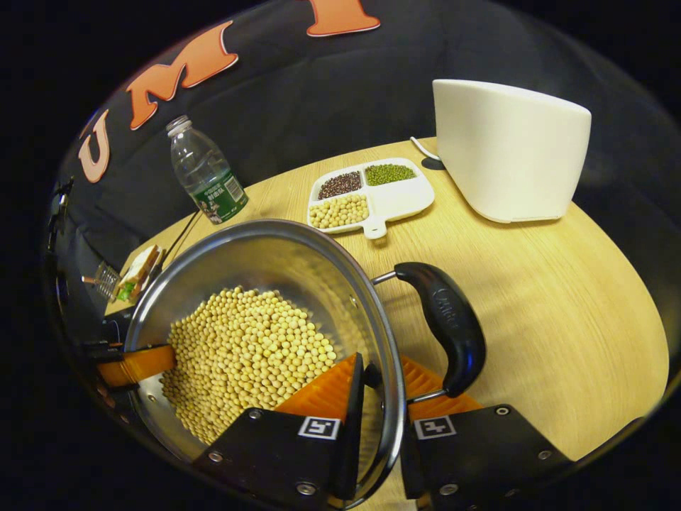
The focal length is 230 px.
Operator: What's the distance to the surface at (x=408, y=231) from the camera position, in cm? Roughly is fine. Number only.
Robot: 23
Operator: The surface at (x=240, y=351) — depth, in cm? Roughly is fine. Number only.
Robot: 18
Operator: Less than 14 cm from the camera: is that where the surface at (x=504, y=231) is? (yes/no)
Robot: No
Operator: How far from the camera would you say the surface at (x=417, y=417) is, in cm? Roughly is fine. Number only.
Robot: 6
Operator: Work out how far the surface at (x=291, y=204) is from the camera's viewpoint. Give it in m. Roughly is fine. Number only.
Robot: 0.36
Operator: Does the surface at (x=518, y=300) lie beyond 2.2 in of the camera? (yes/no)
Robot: Yes
